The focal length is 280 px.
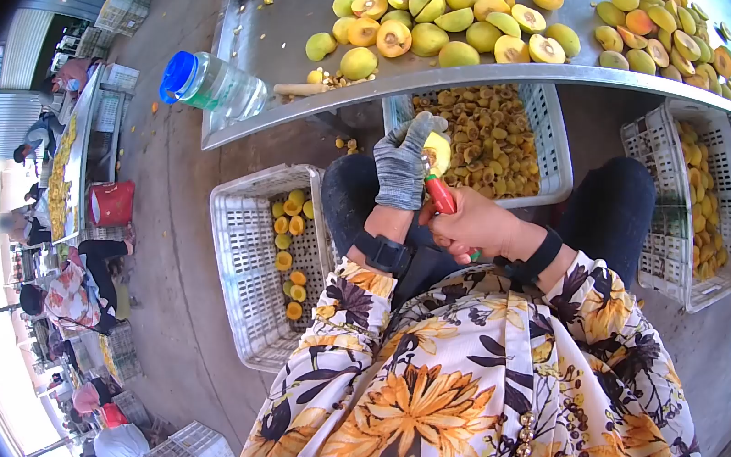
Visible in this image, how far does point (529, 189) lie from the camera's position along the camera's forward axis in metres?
0.60

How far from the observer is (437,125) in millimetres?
300

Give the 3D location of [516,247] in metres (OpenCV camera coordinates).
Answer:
(0.157, 0.019, 0.265)

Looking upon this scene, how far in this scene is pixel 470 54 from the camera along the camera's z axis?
1.099 feet

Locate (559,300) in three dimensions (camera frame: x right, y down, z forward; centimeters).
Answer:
(20.6, 7.6, 24.2)

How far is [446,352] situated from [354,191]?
26.9 cm

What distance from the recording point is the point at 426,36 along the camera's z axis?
355 mm

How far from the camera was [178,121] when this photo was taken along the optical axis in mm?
1163

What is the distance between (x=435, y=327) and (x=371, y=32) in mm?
449

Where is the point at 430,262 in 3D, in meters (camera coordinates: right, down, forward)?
(0.078, 0.041, 0.330)

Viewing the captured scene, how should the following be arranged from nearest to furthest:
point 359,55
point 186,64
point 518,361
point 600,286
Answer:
point 518,361 < point 600,286 < point 186,64 < point 359,55

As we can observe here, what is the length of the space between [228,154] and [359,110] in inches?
21.86

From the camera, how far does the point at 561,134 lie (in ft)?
1.36

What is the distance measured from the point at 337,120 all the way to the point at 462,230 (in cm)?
60.0

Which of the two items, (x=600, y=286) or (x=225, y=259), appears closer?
(x=600, y=286)

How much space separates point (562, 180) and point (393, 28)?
40.0 centimetres

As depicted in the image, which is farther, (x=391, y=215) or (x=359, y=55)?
(x=359, y=55)

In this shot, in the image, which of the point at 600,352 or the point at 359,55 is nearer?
the point at 600,352

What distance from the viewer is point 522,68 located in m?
0.29

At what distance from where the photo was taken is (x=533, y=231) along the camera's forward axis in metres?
0.26

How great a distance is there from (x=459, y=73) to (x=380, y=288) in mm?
297

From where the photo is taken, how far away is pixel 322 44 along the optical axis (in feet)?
1.38

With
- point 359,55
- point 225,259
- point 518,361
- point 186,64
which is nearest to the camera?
point 518,361
